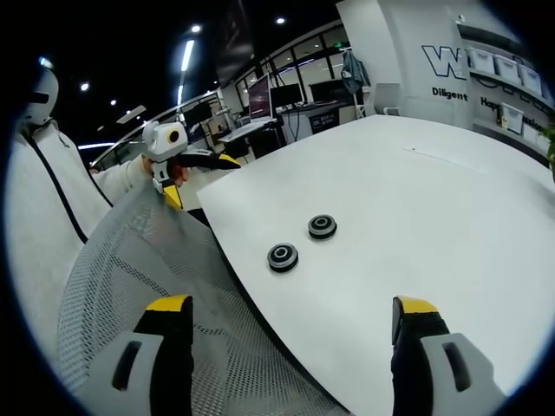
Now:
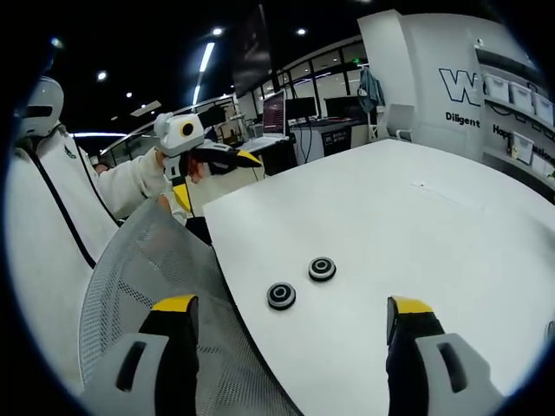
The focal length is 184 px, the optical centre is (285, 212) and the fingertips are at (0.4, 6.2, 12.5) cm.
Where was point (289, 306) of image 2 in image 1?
[292, 266]
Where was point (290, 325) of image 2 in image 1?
[294, 288]
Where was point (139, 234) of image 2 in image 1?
[131, 214]
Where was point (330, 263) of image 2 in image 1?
[330, 219]
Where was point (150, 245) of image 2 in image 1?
[143, 225]
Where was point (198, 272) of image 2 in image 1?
[196, 257]
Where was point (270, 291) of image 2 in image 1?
[270, 253]
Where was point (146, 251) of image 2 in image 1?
[139, 230]
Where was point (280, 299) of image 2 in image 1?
[281, 259]
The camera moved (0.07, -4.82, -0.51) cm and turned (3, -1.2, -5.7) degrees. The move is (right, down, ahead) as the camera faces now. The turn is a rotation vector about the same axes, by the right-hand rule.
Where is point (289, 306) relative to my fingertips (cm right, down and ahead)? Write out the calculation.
Same point in image 1: (292, 266)
Lens distortion: too large to triangulate
Depth ≈ 24.2 cm
Right of the camera ≈ 0.6 cm
Down from the camera ≈ 13.6 cm
From the fingertips = (right, down, depth) - fingertips = (0.6, 13.6, 24.2) - (0.4, 6.2, 12.5) = (0.2, 7.4, 11.7) cm
Between the fingers? no
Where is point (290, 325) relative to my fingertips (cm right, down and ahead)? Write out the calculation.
Same point in image 1: (294, 288)
Lens distortion: too large to triangulate
Depth ≈ 21.9 cm
Right of the camera ≈ 0.7 cm
Down from the camera ≈ 15.5 cm
From the fingertips = (right, down, depth) - fingertips = (0.7, 15.5, 21.9) - (0.4, 6.2, 12.5) = (0.3, 9.3, 9.4) cm
Between the fingers? no
